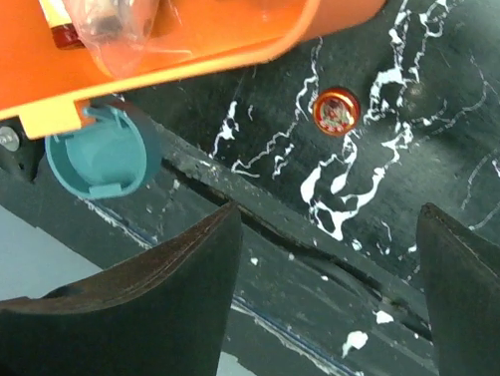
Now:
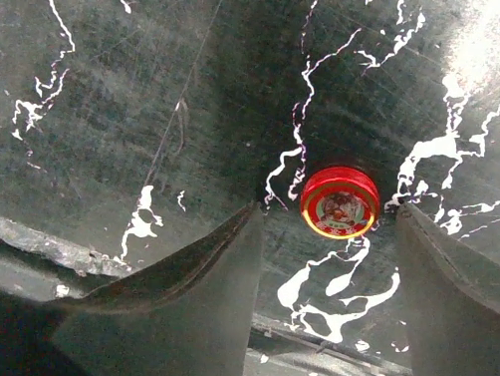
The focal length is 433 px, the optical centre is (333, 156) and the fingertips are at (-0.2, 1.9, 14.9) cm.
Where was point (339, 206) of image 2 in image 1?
[332, 109]
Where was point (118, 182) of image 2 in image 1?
[219, 99]
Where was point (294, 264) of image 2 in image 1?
[311, 164]
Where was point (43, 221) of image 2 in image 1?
[177, 126]
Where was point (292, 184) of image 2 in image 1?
[310, 101]
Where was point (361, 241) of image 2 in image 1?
[351, 146]
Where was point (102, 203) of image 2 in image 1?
[209, 114]
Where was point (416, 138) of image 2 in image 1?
[379, 69]
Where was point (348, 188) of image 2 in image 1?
[338, 98]
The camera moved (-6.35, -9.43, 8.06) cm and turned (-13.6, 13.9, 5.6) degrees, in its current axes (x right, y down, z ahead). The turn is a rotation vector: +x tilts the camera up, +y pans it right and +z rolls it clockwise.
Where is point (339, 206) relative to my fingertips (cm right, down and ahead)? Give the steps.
Match in image 1: (332, 109)
Lens distortion: small
Without the rotation = (332, 109) rotated by (13.6, -13.9, -5.6) degrees = (211, 2)
Disparity in y = 2 - 206 = -204 px
Pixels from centre = 2 - 156 = -154 px
Depth = (focal length · move down - pixels from centre · move ahead) / disparity = (433 · (-9.43) - (-154) · 8.06) / (-204) = (-4083.19 - (-1241.24)) / (-204) = -2841.95 / (-204) = 13.9 cm
Right of the camera = (x - centre x) · depth / focal length = (339 - 333) · 13.9 / 433 = 0.2 cm
Down from the camera = (y - centre y) · depth / focal length = (206 - 156) · 13.9 / 433 = 1.6 cm
Offset = (right, down, depth) - fingertips = (0.2, 1.6, 13.9) - (-0.2, 1.9, 14.9) = (0.4, -0.3, -1.0) cm
Between the fingers? yes
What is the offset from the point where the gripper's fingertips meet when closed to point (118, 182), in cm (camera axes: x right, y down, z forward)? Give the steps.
Match in image 1: (219, 99)
Lens distortion: small
Without the rotation = (219, 99) rotated by (13.6, -13.9, -5.6) degrees = (72, -4)
Disparity in y = -4 - 182 = -186 px
Pixels from centre = -4 - 156 = -160 px
Depth = (focal length · move down - pixels from centre · move ahead) / disparity = (433 · (-9.43) - (-160) · 8.06) / (-186) = (-4083.19 - (-1289.6)) / (-186) = -2793.59 / (-186) = 15.0 cm
Right of the camera = (x - centre x) · depth / focal length = (118 - 333) · 15.0 / 433 = -7.4 cm
Down from the camera = (y - centre y) · depth / focal length = (182 - 156) · 15.0 / 433 = 0.9 cm
Offset = (right, down, depth) - fingertips = (-7.4, 0.9, 15.0) - (-0.2, 1.9, 14.9) = (-7.2, -1.0, 0.1) cm
Between the fingers? no
